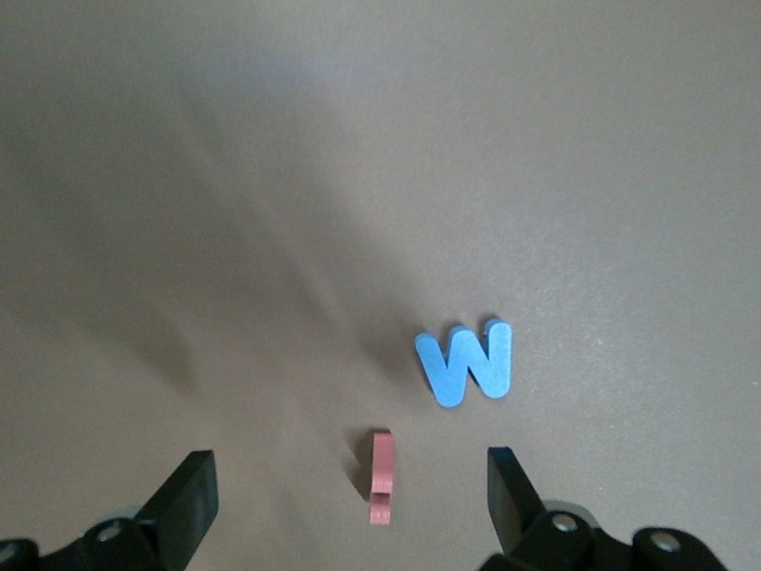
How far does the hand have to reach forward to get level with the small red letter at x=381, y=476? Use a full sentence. The gripper's remaining advance to be level with the small red letter at x=381, y=476 is 1.0 in.
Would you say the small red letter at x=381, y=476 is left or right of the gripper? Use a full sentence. Relative to my fingers, the small red letter at x=381, y=476 is on my right.
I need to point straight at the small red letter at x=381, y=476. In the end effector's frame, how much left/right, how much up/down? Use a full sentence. To center the small red letter at x=381, y=476 on the tool axis, the gripper moves 0.4 in to the right and 0.9 in down.
